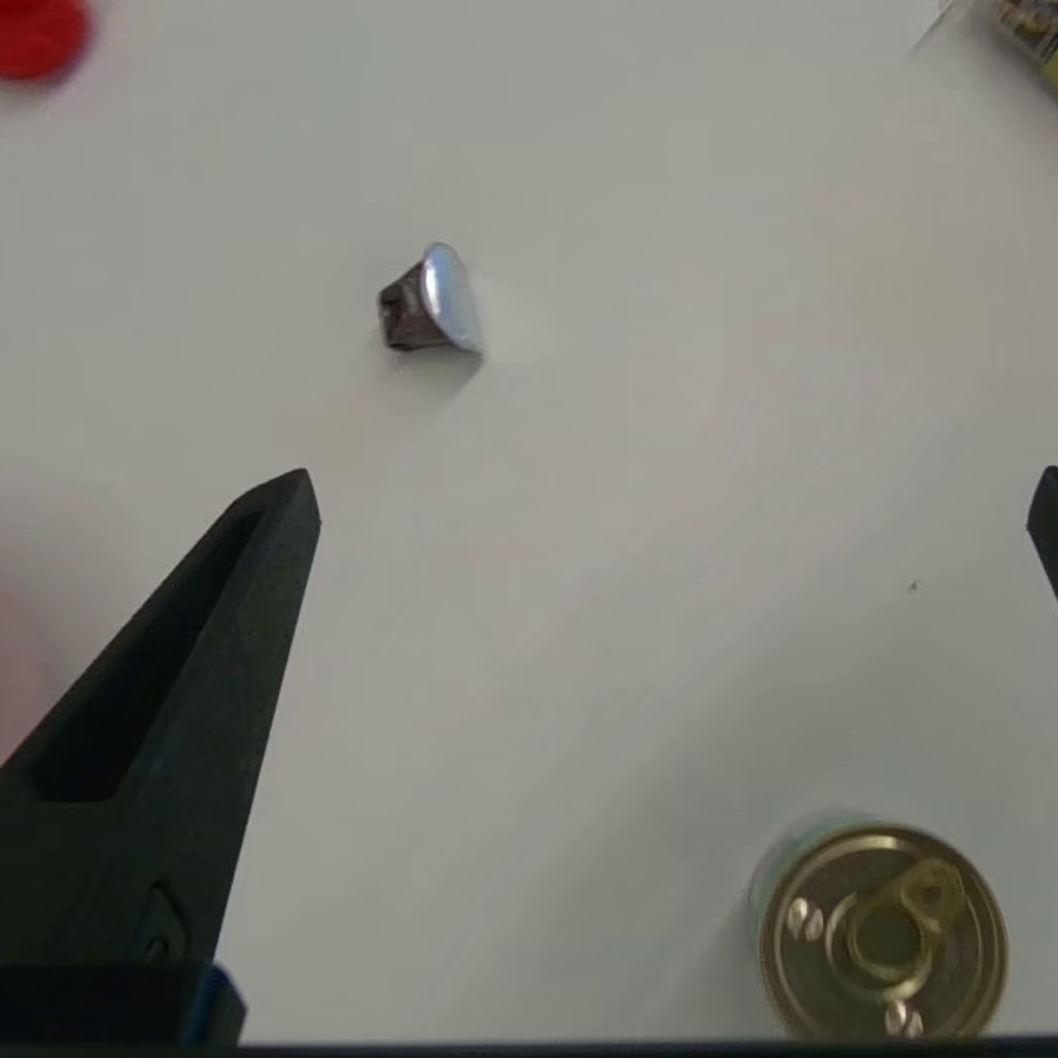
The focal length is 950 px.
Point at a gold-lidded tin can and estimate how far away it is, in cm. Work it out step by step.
Pixel: (877, 923)
Opposite edges: (755, 931), (1002, 923)
Span in pixels = √((1002 − 755)² + (931 − 923)²) = 247 px
Real span ≈ 6.6 cm
Depth = focal length × real span / span in pixels = 950 × 6.6 / 247 = 25.4 cm
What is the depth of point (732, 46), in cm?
33.2
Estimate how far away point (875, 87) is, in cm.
32.7
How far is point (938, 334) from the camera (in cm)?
31.2
